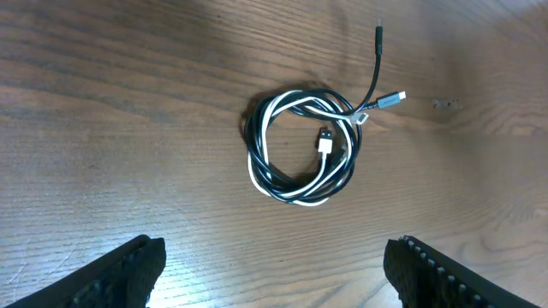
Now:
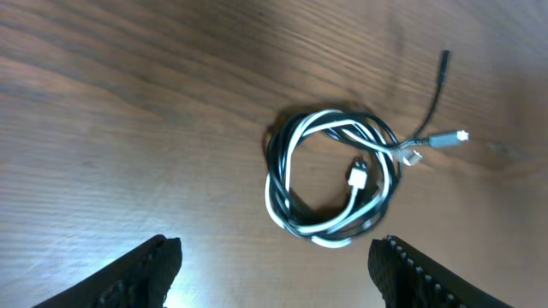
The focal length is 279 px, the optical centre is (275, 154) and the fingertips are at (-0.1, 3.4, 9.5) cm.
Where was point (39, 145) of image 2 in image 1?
[49, 157]
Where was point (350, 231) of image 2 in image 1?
[326, 190]
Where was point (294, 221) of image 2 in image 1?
[277, 189]
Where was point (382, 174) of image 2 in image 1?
[345, 139]
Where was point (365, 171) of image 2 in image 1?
[330, 138]
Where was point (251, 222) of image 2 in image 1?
[241, 195]
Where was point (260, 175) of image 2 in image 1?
[242, 155]
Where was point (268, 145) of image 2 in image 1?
[244, 128]
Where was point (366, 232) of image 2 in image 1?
[340, 188]
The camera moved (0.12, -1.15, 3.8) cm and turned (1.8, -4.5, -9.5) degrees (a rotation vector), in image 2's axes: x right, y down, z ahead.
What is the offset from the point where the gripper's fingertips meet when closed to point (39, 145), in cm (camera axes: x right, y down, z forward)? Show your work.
Same point in image 1: (49, 157)
Lens distortion: small
Corrected for the turn = (49, 157) rotated by (-1.8, 4.5, 9.5) degrees = (85, 132)
Shift in x = 85 - 39 = 46 px
Pixels from centre = 85 - 275 = -190 px
Depth = (focal length * move right - pixels from centre * move ahead) / shift = (279 * 0.12 - (-190) * 3.8) / 46 = (33.48 - (-722)) / 46 = 755.48 / 46 = 16.4 cm
Right of the camera ≈ -14.1 cm
Down from the camera ≈ -0.5 cm
From the fingertips = (right, down, depth) - fingertips = (-14.1, -0.5, 16.4) - (-0.1, 3.4, 9.5) = (-14.0, -3.9, 6.9) cm
Between the fingers? no
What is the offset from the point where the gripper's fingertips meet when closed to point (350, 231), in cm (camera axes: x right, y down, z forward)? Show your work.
Same point in image 1: (326, 190)
Lens distortion: small
Corrected for the turn = (326, 190) rotated by (-1.8, 4.5, 9.5) degrees = (342, 210)
Shift in y = 210 - 231 = -21 px
Pixels from centre = 210 - 154 = 56 px
Depth = (focal length * move down - pixels from centre * move ahead) / shift = (279 * (-1.15) - 56 * 3.8) / (-21) = (-320.85 - 212.8) / (-21) = -533.65 / (-21) = 25.4 cm
Right of the camera = (x - centre x) * depth / focal length = (350 - 275) * 25.4 / 279 = 6.8 cm
Down from the camera = (y - centre y) * depth / focal length = (231 - 154) * 25.4 / 279 = 7.0 cm
From the fingertips = (right, down, depth) - fingertips = (6.8, 7.0, 25.4) - (-0.1, 3.4, 9.5) = (6.9, 3.6, 15.9) cm
Between the fingers? no
